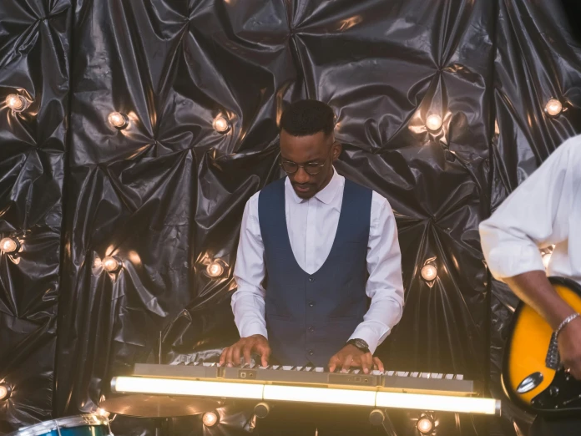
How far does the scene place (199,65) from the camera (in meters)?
3.57

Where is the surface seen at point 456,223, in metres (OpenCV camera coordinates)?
(0.79, 0.03, 3.38)

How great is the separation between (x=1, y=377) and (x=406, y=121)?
2384 mm

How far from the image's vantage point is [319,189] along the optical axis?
9.92 ft

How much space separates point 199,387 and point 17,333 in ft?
6.23

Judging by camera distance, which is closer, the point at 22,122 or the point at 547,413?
the point at 547,413

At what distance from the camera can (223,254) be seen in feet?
11.7

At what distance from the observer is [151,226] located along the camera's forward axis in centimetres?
358

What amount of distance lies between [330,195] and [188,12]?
1.27m

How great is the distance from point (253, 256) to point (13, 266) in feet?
4.54

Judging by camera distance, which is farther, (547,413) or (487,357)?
(487,357)

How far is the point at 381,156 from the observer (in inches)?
136

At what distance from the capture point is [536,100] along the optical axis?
10.9 ft

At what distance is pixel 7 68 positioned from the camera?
11.9 feet

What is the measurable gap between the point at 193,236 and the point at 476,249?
138cm

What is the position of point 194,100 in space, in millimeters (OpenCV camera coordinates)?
(-482, -591, 3602)

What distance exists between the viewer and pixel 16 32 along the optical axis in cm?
364

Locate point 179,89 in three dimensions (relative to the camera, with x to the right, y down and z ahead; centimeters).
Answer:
(-56, -65, 361)

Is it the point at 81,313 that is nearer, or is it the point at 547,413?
the point at 547,413

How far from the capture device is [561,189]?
191 cm

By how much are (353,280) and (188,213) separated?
102 cm
